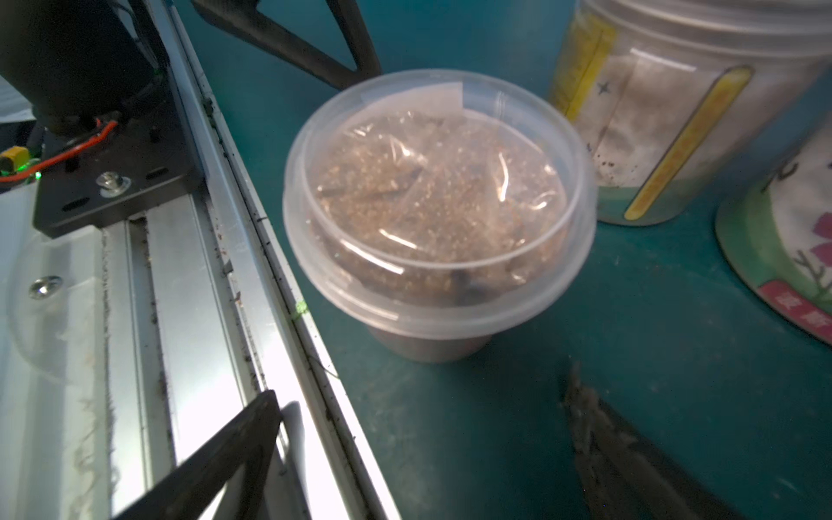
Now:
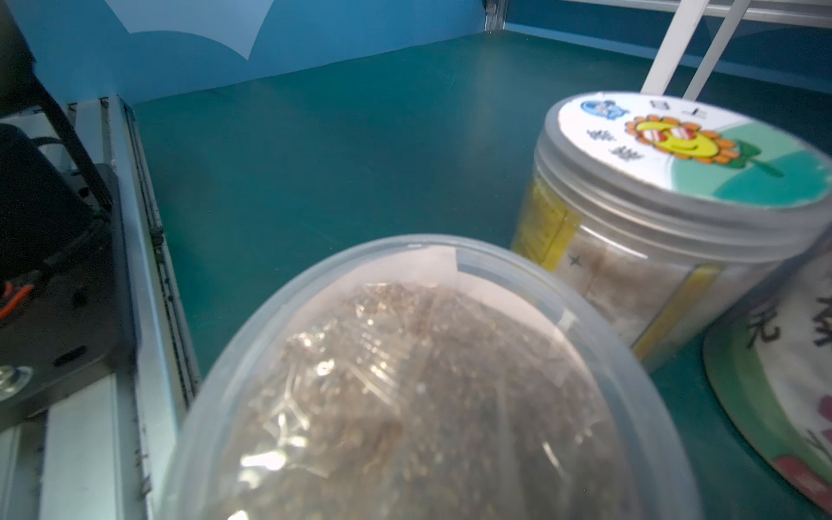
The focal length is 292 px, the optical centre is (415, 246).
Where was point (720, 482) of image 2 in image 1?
[704, 299]
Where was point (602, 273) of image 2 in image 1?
[628, 94]
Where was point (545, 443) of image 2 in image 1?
moved
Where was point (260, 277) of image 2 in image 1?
hidden
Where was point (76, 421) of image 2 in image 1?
[169, 223]
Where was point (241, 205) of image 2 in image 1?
[280, 78]
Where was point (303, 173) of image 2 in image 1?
[337, 53]
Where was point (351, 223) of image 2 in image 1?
hidden
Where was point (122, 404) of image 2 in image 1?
[200, 217]
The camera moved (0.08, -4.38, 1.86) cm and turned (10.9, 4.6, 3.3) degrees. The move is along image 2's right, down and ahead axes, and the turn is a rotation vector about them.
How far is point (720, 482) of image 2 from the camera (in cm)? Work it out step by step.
Same point in image 1: (704, 299)
Lens distortion: small, but non-square pixels can throw off triangulation
Depth ≈ 10.7 cm
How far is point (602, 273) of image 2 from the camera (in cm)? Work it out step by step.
Same point in image 1: (628, 94)
Lens distortion: small, but non-square pixels can throw off triangulation
Depth ≈ 10.4 cm
